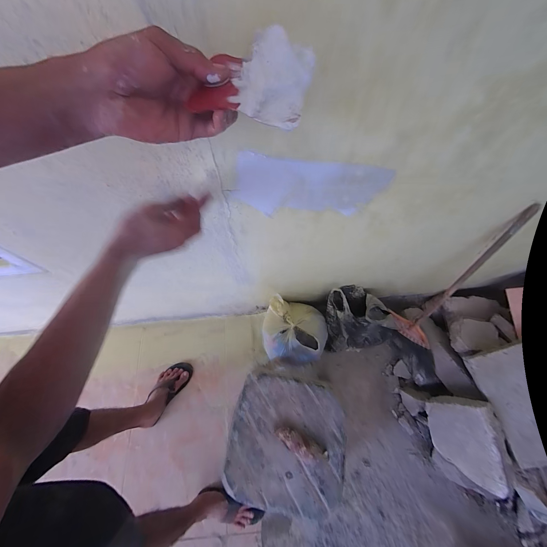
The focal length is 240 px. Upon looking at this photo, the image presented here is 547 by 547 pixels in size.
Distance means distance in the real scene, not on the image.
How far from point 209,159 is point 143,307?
801 millimetres

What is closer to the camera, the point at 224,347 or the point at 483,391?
the point at 483,391

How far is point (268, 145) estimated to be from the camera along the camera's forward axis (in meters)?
0.392

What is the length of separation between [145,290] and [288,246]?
0.555 m

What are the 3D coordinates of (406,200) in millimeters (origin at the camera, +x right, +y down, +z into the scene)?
(296, -162, 544)

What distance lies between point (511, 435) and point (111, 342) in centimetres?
156.3

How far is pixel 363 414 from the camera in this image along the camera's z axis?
1022 millimetres

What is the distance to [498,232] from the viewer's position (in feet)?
2.201

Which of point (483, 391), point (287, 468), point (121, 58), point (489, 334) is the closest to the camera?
point (121, 58)

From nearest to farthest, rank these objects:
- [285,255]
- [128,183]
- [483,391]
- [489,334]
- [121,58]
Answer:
1. [121,58]
2. [128,183]
3. [285,255]
4. [483,391]
5. [489,334]

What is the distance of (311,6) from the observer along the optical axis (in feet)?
0.851

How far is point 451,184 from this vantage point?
1.653 feet

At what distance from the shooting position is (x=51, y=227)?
0.522 metres

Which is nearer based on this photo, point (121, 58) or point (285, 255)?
point (121, 58)

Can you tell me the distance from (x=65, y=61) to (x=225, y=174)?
0.246 m

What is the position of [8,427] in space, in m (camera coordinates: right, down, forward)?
(-0.287, 0.166, 0.264)

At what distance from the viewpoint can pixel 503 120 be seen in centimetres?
38.4

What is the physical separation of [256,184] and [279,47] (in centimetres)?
24.3

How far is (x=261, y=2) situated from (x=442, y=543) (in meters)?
1.503

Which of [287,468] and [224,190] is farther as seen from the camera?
[287,468]

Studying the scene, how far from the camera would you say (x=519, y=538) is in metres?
0.852

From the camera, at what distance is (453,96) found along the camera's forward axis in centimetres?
34.7

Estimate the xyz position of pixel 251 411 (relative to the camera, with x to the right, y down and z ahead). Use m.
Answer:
(-0.052, 0.332, 0.586)
